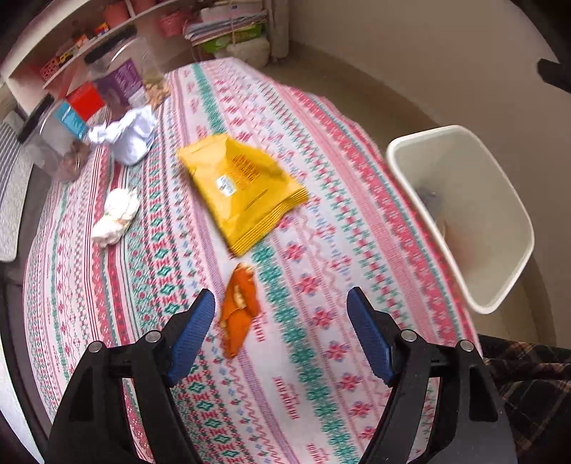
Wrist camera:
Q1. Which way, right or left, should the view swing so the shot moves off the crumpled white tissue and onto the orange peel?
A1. right

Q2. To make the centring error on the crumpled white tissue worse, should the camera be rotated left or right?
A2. right

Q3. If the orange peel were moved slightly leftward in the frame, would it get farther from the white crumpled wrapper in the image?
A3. no

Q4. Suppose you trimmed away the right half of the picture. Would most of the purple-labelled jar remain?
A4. yes

